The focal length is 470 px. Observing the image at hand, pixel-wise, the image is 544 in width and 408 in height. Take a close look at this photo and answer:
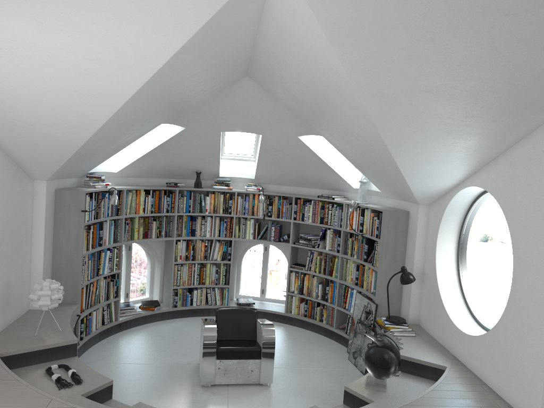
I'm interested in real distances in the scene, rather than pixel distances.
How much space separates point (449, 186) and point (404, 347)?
1.79m

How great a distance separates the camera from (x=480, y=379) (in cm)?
437

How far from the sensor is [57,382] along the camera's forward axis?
4.09m

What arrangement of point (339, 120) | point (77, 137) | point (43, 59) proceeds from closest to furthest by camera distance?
point (43, 59), point (77, 137), point (339, 120)

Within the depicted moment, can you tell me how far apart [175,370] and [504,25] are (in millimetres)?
4927

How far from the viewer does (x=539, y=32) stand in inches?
106

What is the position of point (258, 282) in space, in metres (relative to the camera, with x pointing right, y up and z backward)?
(-0.91, -6.26, -31.69)

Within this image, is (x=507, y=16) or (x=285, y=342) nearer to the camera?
(x=507, y=16)

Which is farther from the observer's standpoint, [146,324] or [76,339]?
[146,324]

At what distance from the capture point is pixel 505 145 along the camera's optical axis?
161 inches

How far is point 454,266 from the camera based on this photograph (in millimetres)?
5452

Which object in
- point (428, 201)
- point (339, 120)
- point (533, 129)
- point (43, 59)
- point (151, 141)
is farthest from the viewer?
point (151, 141)

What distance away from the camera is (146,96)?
3764 millimetres

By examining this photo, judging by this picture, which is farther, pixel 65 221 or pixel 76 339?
pixel 65 221

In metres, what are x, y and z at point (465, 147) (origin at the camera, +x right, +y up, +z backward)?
(1.70, 0.37, -4.16)

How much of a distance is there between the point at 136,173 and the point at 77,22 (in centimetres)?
438

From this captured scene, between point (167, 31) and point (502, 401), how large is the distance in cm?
392

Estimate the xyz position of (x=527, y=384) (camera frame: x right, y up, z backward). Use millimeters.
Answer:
(2017, -1534, -3714)

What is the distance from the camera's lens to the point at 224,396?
5096mm

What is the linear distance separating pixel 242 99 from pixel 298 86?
67.5 inches

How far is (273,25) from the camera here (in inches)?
128

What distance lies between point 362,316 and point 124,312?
11.2 ft

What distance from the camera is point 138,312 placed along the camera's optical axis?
6.96 metres
